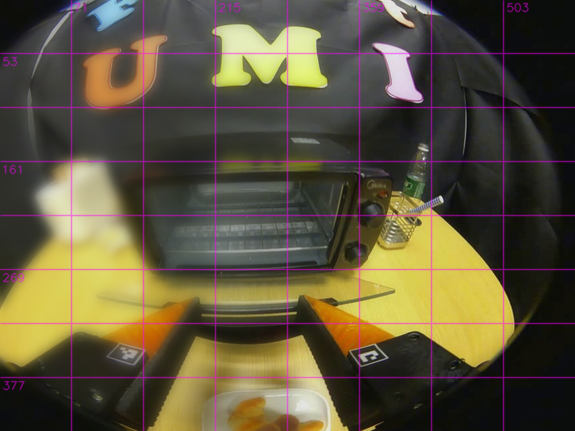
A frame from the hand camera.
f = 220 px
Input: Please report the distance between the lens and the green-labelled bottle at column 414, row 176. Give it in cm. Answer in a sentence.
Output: The green-labelled bottle at column 414, row 176 has a depth from the camera of 43.1 cm.
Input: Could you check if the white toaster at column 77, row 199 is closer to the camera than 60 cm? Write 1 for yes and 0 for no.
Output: 1
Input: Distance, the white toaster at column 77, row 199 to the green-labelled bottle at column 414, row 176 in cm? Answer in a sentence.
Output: Going straight from the white toaster at column 77, row 199 to the green-labelled bottle at column 414, row 176 covers 75.0 cm.
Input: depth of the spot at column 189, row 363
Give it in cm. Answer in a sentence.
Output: The camera's distance to the spot at column 189, row 363 comes out to 16.3 cm.
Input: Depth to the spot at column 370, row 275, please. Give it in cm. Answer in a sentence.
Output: By my estimate, the spot at column 370, row 275 is 31.7 cm from the camera.
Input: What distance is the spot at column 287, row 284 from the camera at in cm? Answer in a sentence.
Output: Relative to the camera, the spot at column 287, row 284 sits at a depth of 29.6 cm.
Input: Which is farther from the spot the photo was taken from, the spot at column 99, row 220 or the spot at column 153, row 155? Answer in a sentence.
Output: Between the spot at column 99, row 220 and the spot at column 153, row 155, the object deeper in the scene is the spot at column 153, row 155.
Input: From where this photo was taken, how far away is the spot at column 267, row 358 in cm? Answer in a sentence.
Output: The camera depth at the spot at column 267, row 358 is 18.7 cm.
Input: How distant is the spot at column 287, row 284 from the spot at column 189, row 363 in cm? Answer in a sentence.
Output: The vector from the spot at column 189, row 363 to the spot at column 287, row 284 has a length of 18.7 cm.
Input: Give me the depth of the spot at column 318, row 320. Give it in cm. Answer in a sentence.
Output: Relative to the camera, the spot at column 318, row 320 sits at a depth of 11.3 cm.
